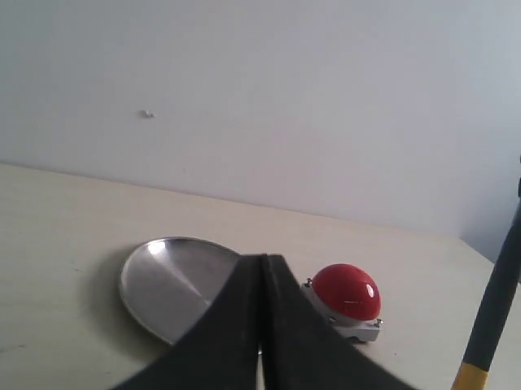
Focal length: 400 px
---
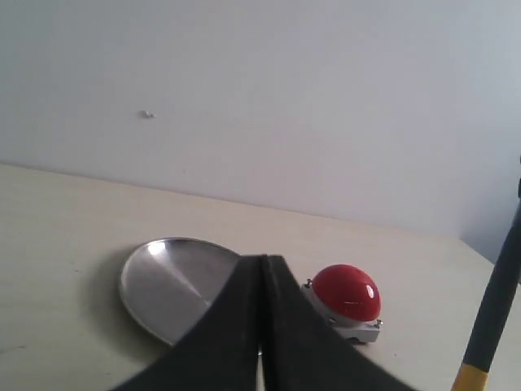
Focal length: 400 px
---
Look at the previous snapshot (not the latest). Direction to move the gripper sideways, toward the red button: right.
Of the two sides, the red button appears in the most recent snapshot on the right.
